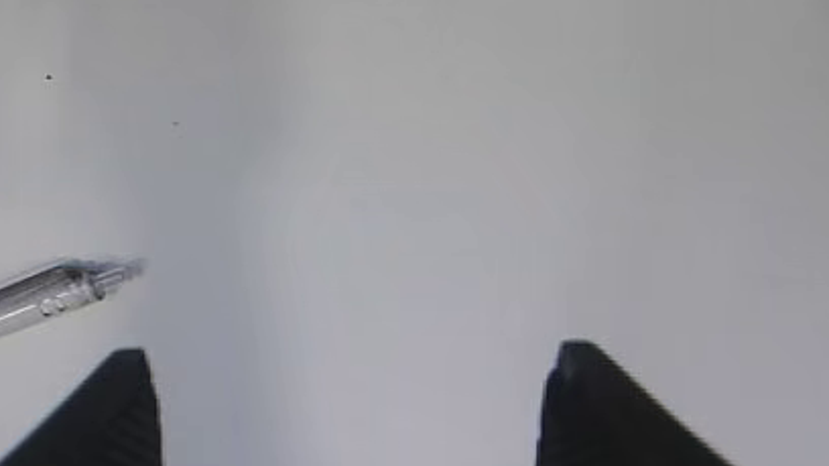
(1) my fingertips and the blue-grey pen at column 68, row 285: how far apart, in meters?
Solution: The gap from the gripper tips to the blue-grey pen at column 68, row 285 is around 0.234 meters.
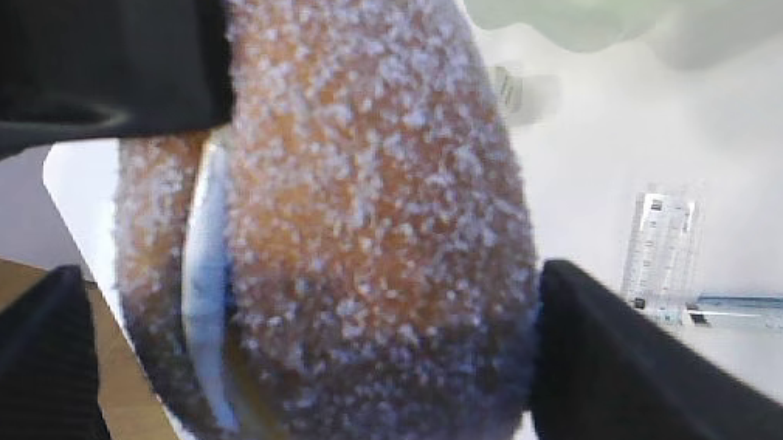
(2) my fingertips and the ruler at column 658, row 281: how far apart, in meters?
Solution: The gap from the gripper tips to the ruler at column 658, row 281 is around 0.324 meters.
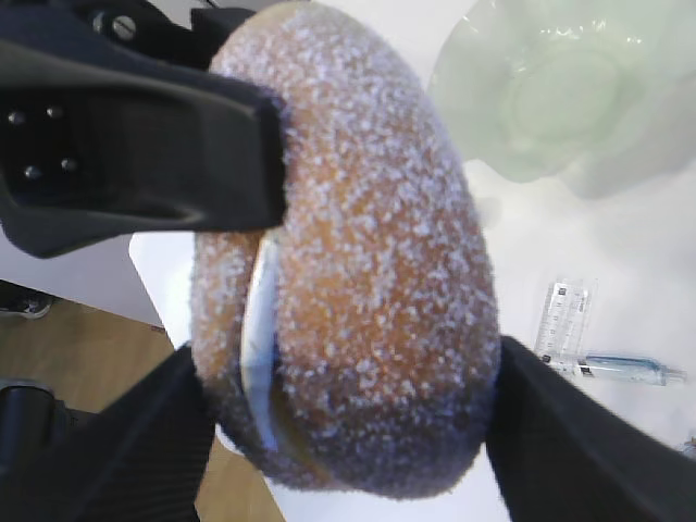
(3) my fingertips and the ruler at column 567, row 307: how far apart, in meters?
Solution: The gap from the gripper tips to the ruler at column 567, row 307 is around 0.327 meters.
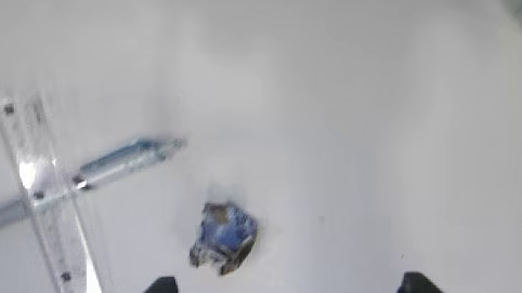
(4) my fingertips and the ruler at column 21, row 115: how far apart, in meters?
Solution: The gap from the gripper tips to the ruler at column 21, row 115 is around 0.247 meters.
